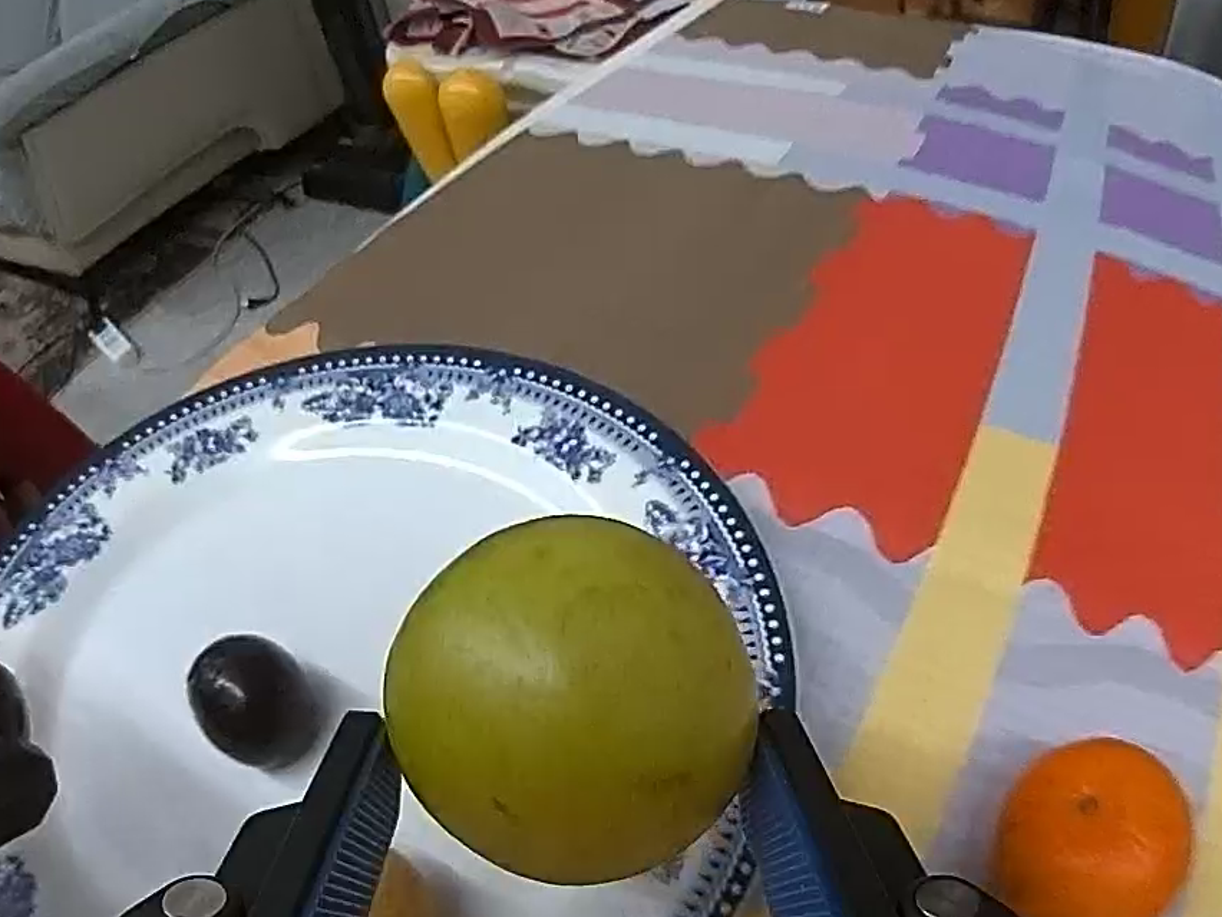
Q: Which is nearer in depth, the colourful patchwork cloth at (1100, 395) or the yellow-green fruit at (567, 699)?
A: the yellow-green fruit
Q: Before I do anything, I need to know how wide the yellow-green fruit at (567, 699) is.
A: 0.048 m
